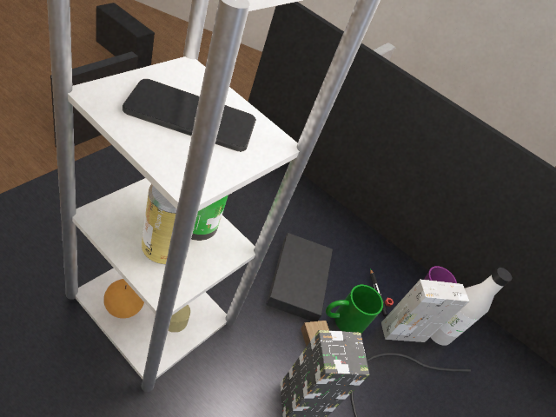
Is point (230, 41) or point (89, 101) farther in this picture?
point (89, 101)

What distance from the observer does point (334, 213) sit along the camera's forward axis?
47.06 inches

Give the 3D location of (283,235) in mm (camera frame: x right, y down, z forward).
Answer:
(13, 64, 1095)

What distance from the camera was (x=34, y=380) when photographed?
0.741 meters

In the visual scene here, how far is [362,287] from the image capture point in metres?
0.955

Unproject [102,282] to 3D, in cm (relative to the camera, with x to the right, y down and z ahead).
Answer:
(-32.7, 13.8, 87.4)

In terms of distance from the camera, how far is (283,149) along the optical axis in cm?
58.0

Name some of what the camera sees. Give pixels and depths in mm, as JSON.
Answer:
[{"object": "bottle", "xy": [473, 307], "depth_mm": 918}, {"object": "box", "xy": [301, 278], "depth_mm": 987}]

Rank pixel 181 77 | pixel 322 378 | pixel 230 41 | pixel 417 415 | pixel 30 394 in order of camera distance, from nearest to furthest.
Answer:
1. pixel 230 41
2. pixel 181 77
3. pixel 322 378
4. pixel 30 394
5. pixel 417 415

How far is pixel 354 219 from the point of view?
3.940ft

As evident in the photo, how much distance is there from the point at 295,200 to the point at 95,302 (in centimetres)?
54.0

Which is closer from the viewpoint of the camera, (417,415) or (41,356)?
(41,356)

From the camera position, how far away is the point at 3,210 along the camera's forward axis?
3.040 feet

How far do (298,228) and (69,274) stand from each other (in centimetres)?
52.3

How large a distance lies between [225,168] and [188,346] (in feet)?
1.438

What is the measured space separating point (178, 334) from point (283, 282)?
23.6 cm

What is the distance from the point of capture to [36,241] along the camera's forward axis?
2.965 feet

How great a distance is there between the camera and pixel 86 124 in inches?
91.05
